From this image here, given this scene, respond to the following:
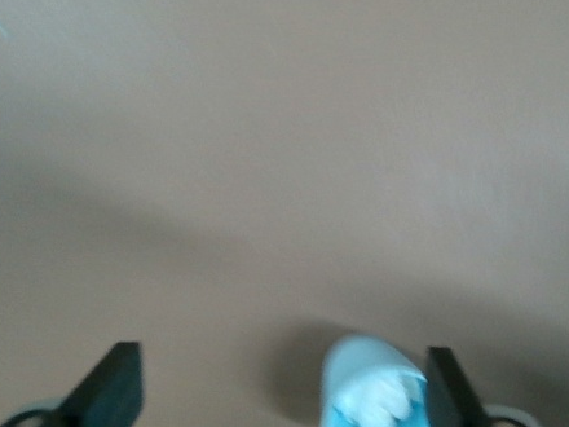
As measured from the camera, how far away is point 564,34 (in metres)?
0.339

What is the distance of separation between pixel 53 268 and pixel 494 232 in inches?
12.24

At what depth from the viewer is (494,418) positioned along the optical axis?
0.111 metres

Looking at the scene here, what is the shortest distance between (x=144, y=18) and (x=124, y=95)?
5.3cm

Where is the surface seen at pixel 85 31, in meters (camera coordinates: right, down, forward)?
(-0.133, -0.122, 0.337)

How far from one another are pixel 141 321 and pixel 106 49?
18.7 cm

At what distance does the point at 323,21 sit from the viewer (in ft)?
1.107

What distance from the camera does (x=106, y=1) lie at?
0.335 metres

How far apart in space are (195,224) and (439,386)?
9.65 inches

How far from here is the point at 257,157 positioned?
0.348 meters

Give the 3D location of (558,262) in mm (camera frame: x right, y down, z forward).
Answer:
(202, 36, 359)

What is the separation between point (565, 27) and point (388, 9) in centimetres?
13.0

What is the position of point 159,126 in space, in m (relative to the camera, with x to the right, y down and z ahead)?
(-0.085, -0.060, 0.345)

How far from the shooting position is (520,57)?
341mm

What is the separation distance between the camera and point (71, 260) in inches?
13.94

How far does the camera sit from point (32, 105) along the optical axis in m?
0.342

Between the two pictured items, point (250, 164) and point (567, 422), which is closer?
point (250, 164)

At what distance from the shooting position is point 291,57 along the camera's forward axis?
0.340 meters

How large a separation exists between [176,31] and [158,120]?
2.42 inches
